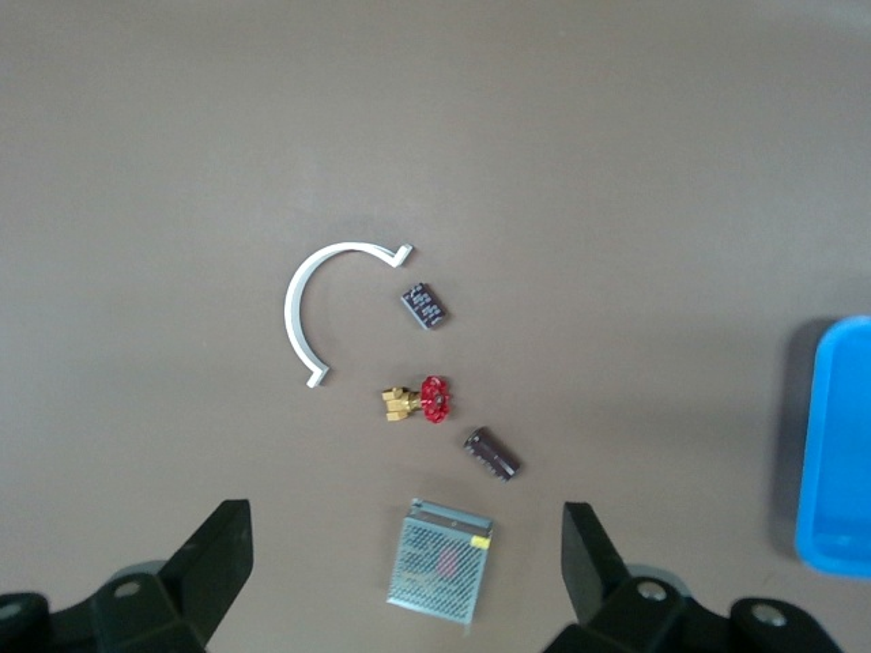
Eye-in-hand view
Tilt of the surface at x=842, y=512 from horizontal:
1°
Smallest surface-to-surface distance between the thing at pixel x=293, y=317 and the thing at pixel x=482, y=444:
0.176 meters
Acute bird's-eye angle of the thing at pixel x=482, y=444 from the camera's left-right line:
39°
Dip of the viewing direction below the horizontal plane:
79°
